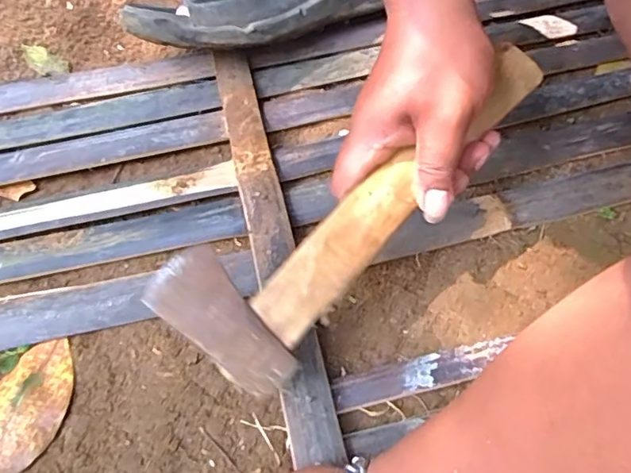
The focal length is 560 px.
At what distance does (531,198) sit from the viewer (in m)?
0.409

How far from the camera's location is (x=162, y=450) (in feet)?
1.094

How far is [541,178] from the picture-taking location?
0.430m

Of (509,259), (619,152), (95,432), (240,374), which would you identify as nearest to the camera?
(240,374)

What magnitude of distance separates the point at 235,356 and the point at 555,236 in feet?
0.822

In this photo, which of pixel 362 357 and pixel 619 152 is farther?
pixel 619 152

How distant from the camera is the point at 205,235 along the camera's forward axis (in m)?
0.407

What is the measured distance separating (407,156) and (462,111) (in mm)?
44

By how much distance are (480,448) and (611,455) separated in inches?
2.37

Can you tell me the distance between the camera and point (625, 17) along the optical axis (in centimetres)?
40.9

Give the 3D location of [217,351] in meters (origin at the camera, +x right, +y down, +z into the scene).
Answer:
(-0.053, 0.062, 0.299)

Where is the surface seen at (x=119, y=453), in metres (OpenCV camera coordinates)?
(-0.117, 0.130, 0.333)

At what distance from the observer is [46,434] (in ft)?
1.095

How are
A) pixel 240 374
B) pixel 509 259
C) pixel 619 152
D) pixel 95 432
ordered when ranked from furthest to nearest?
pixel 619 152, pixel 509 259, pixel 95 432, pixel 240 374

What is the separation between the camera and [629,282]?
153 mm

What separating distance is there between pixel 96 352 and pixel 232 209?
13.5 centimetres

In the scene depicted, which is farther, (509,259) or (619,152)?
(619,152)

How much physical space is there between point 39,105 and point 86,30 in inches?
4.59

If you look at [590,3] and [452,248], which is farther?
[590,3]

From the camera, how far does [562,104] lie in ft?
1.499

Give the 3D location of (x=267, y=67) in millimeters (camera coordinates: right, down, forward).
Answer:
(-42, -151, 495)

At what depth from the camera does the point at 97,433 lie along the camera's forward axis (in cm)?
33.9
